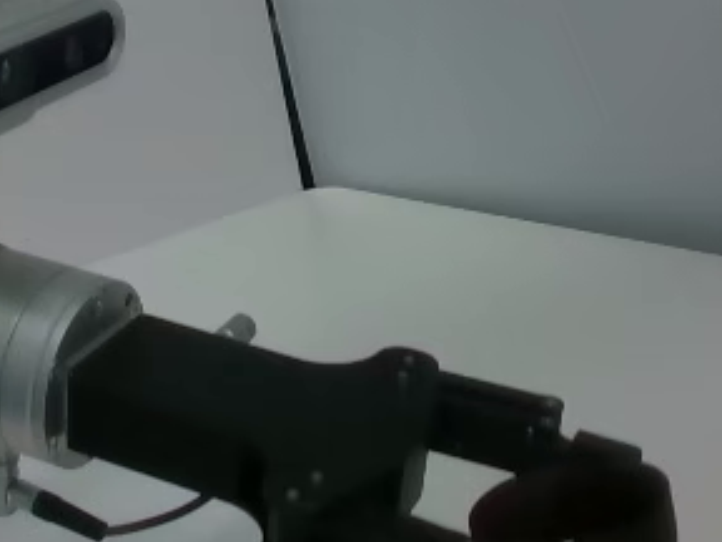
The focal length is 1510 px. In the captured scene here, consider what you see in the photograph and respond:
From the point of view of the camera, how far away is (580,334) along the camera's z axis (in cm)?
68.4

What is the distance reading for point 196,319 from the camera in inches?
31.80

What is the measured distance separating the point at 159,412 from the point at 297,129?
2.087 ft

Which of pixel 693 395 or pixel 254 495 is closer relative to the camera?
pixel 254 495

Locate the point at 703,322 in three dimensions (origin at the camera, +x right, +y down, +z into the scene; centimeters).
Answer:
(14.8, 2.2, 67.5)

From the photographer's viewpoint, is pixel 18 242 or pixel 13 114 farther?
pixel 18 242

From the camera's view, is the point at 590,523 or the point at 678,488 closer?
the point at 590,523

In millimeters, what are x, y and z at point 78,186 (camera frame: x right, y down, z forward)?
(-176, -53, 939)

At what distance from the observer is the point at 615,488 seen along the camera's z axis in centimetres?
39.3

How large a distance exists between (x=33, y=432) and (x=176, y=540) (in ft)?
0.487

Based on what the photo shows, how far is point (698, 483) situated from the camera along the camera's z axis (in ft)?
1.748

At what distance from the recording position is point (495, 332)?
70.7 centimetres

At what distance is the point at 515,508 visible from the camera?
1.303ft

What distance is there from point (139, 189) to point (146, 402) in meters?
0.572

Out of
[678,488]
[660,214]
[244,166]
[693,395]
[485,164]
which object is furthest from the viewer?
[244,166]

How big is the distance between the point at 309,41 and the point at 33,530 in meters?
0.481

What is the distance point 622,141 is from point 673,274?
0.088m

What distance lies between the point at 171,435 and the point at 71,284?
5.7 centimetres

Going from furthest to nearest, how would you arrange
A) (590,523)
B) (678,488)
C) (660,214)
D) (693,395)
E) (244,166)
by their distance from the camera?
(244,166) > (660,214) > (693,395) > (678,488) > (590,523)

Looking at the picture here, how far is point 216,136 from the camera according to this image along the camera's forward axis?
989 millimetres

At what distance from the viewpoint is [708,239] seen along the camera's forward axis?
77.2cm

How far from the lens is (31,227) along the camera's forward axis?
926 mm

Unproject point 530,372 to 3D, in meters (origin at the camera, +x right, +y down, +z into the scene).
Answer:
(0.071, 0.043, 0.652)
